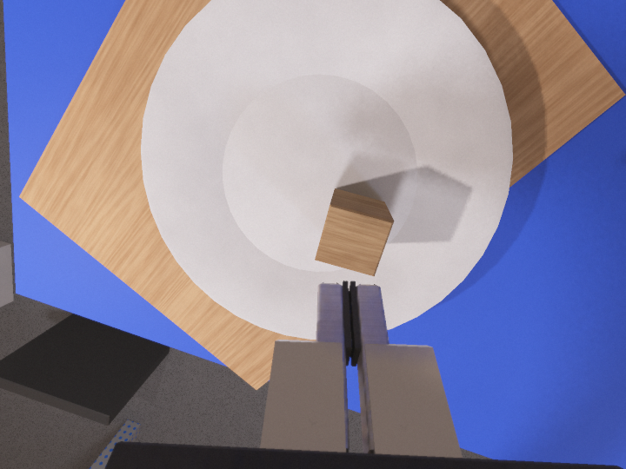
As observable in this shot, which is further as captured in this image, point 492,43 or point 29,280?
point 29,280

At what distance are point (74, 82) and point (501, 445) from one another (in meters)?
0.44

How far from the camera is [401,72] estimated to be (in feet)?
0.55

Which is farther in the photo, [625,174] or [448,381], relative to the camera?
[448,381]

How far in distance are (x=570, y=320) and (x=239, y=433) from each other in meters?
1.83

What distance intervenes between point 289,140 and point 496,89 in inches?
4.61

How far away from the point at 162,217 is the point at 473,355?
0.831 feet

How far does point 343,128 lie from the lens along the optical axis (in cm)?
18.6

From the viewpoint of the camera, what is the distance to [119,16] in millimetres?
184

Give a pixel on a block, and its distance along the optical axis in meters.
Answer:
(355, 233), 0.156 meters

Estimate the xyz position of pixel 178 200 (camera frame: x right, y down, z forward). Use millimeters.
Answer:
(-91, -23, 203)

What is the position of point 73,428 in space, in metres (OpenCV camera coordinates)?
(-1.418, 1.151, 1.771)

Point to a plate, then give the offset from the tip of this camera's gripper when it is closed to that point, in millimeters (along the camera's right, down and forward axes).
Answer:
(317,129), offset (-9, -85, 87)

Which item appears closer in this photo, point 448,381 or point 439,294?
point 439,294

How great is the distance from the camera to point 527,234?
0.20 metres

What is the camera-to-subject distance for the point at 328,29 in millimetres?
163

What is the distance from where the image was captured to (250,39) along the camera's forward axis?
169mm

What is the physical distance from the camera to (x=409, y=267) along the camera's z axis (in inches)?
7.96

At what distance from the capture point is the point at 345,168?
19.3 cm
